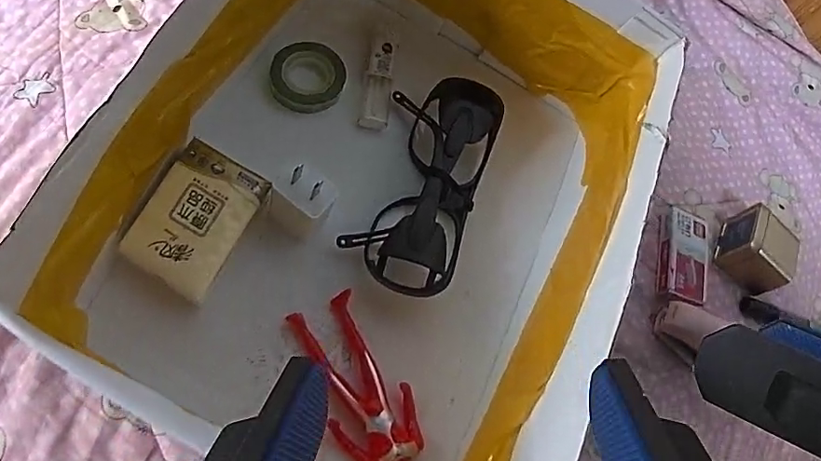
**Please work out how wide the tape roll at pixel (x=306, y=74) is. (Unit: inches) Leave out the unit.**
1.9

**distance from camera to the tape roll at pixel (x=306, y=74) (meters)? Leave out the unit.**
0.344

